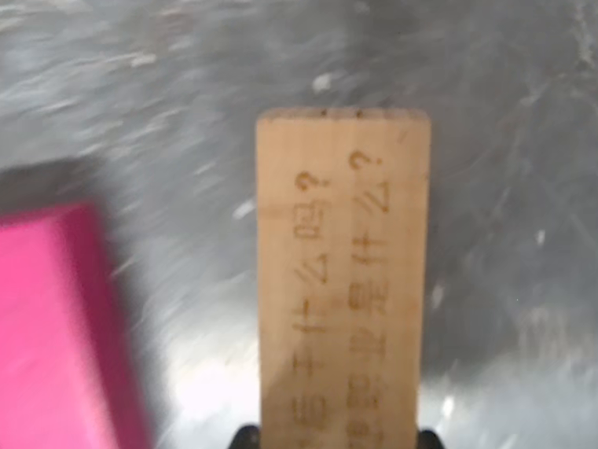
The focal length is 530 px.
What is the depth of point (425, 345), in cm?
11.7
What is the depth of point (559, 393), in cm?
11.6
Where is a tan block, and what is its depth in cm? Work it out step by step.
Pixel: (343, 317)
Opposite edges: (259, 354), (420, 354)
Size in the image = 420 − 259 = 161 px
Actual size ≈ 2.4 cm
Distance from the camera = focal length × actual size ÷ size in the image = 530 × 2.4 ÷ 161 = 7.9 cm
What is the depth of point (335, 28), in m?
0.107
